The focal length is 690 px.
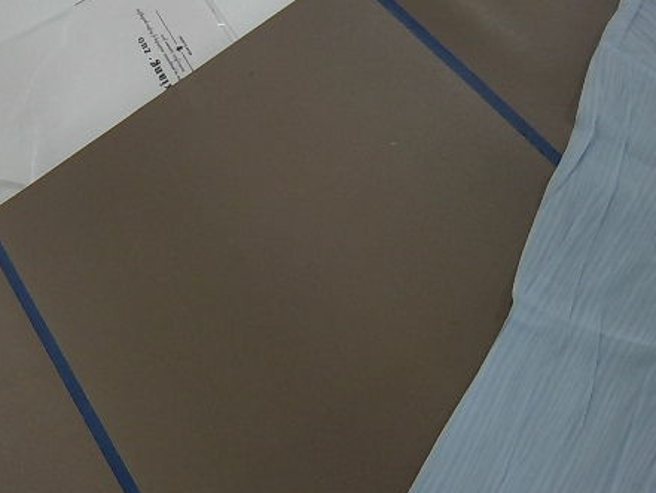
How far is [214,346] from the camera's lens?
0.52 metres

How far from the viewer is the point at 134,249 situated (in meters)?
0.56

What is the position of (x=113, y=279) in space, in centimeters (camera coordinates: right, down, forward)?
(-17.4, 2.7, 55.3)

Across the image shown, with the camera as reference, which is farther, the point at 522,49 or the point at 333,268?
the point at 522,49

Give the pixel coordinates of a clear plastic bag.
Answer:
(66,79)

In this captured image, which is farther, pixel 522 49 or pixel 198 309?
pixel 522 49

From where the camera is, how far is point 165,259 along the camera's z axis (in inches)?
21.81

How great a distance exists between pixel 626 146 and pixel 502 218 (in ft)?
0.36

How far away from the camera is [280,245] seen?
546mm

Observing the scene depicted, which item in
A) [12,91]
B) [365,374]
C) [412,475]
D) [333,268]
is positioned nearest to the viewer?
[412,475]

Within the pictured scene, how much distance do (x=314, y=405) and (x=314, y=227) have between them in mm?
141

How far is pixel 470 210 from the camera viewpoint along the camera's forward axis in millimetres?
537

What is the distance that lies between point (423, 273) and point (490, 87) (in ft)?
0.56

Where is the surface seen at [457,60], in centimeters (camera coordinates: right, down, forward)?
(10.7, -15.5, 59.1)

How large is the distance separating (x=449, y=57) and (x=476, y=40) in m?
0.03

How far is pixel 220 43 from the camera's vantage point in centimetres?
76.0

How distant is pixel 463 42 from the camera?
597 millimetres

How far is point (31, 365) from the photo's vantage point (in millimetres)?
533
